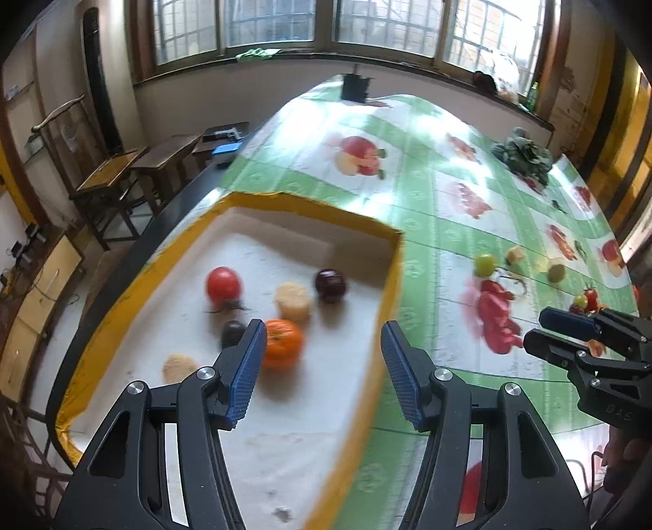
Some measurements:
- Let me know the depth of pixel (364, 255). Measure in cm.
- About 24.4 cm.
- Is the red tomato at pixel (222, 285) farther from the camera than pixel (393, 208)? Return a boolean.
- False
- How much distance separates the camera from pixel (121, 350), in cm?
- About 15.0 cm.
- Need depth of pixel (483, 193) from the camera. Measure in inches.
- About 13.7 in.
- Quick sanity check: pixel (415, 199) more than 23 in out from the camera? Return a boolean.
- False
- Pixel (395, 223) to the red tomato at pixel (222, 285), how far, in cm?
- About 20.3 cm.
